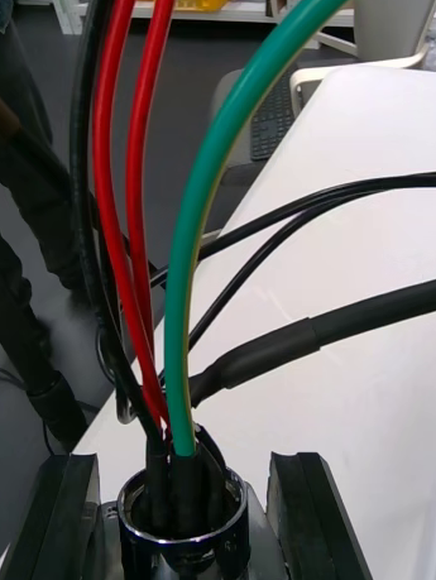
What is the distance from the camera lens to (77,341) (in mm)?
1317

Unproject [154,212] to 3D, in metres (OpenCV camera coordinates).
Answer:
(-0.213, -0.261, 1.650)

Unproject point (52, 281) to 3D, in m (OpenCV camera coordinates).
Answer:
(-0.497, -0.028, 1.472)

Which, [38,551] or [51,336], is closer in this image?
[38,551]

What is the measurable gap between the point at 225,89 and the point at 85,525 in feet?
4.37

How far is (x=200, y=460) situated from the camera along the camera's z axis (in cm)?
9.1

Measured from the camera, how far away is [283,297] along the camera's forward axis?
0.47m

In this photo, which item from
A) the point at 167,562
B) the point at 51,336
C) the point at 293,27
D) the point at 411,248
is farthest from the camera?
the point at 51,336

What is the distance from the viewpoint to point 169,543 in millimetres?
88

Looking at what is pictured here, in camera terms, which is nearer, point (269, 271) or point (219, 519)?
point (219, 519)

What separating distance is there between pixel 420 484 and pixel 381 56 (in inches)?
36.47

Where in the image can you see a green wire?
(238, 90)

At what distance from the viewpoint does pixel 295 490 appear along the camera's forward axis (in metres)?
0.09

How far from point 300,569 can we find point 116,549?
0.114 ft

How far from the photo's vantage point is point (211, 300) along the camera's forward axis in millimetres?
486

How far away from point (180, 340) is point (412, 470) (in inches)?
13.17

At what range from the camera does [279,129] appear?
1.13 meters

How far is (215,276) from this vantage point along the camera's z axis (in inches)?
19.99
